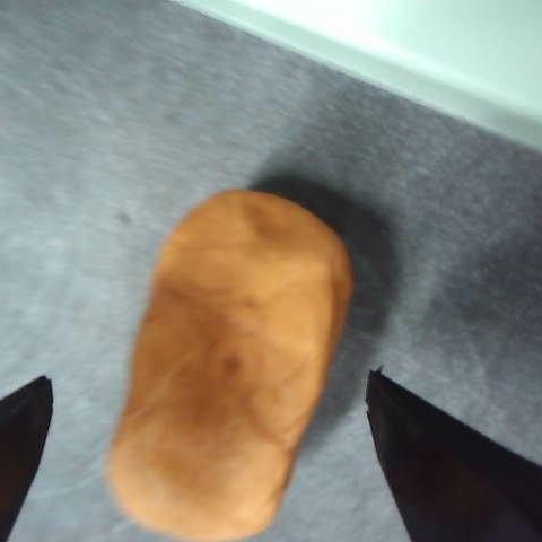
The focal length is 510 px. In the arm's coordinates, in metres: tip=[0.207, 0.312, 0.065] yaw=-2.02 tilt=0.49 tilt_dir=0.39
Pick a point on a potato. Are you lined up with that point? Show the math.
Potato: at (241, 328)
Spot straight below the gripper: (213, 391)
Offset right in the picture ≈ 0.008 m
Offset up in the picture ≈ 0.017 m
Picture right, in the arm's axes = (cos(yaw), sin(yaw)) = (cos(-2.02), sin(-2.02)) = (-0.434, -0.901)
Picture up, in the arm's axes = (-sin(yaw), cos(yaw)) = (0.901, -0.434)
Move = offset right · picture right + offset up · picture up = 0.008 · (-0.434, -0.901) + 0.017 · (0.901, -0.434) = (0.012, -0.015) m
New position = tip + move = (0.207, 0.312) + (0.012, -0.015) = (0.219, 0.297) m
Distance to move = √(0.012² + (-0.015)²) = 0.019 m
Lined up (within 0.02 m)? 0.019 < 0.02, so yes
